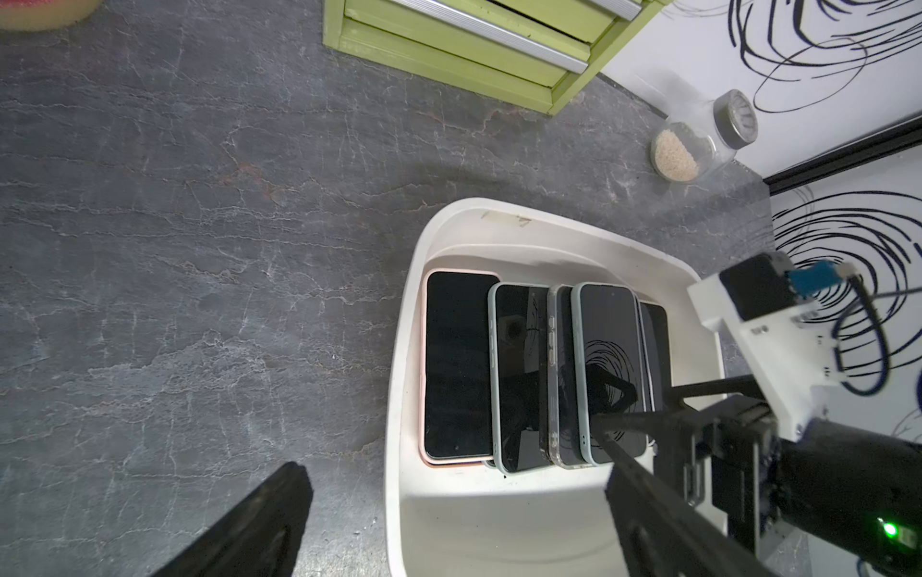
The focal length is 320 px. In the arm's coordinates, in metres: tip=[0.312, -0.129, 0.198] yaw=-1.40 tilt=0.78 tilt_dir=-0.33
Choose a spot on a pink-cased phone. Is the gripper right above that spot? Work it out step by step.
Pink-cased phone: pixel (459, 461)
Going straight down, the gripper lands at: (357, 401)
Offset right in the picture ≈ 0.078 m
Offset up in the picture ≈ -0.045 m
Picture right, in the arm's axes = (cos(yaw), sin(yaw)) = (cos(-1.40), sin(-1.40)) = (0.170, -0.985)
Picture up, in the arm's axes = (-sin(yaw), cos(yaw)) = (0.985, 0.170)
Move = offset right * picture right + offset up * picture up = 0.078 * (0.170, -0.985) + (-0.045) * (0.985, 0.170) = (-0.031, -0.084) m
Goal = tip + move = (0.312, -0.129) + (-0.031, -0.084) = (0.281, -0.213) m
Length of the move = sqrt((-0.031)^2 + (-0.084)^2) = 0.090 m
Lined up (within 0.02 m)? 0.090 >= 0.02, so no
